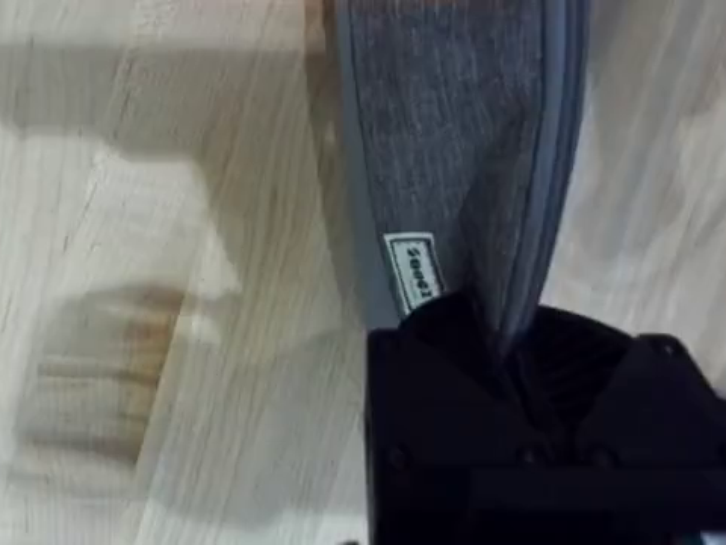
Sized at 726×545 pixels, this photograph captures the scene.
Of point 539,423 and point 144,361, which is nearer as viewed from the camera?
point 539,423

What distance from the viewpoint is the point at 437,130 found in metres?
0.182

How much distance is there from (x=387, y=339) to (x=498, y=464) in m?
0.050

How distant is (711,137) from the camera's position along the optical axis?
0.304 m

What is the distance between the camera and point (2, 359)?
0.211 m

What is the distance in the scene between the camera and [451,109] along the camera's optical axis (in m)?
0.176

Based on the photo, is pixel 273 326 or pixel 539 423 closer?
pixel 539 423

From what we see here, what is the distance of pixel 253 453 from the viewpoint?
25.1cm

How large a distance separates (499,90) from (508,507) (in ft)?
0.406

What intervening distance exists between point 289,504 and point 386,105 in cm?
18.8

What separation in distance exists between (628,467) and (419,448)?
4.4cm

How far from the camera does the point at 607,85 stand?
27.7 centimetres

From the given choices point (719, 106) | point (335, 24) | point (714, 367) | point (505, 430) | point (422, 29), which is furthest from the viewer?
point (714, 367)

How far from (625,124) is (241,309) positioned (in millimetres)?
213

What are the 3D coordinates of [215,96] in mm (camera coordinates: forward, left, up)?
(219, 59, 70)

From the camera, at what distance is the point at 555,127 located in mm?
161

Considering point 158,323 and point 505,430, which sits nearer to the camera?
point 505,430

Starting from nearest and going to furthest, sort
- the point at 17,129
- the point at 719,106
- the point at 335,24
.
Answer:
the point at 17,129 < the point at 335,24 < the point at 719,106

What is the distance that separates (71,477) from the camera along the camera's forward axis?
0.227 metres

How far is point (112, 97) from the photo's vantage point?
20.7 cm

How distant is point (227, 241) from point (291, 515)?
0.135 m

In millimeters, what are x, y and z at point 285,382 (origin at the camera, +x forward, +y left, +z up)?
(249, 35, -50)

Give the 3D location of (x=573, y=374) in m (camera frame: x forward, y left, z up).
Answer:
(0.147, -0.056, -0.027)
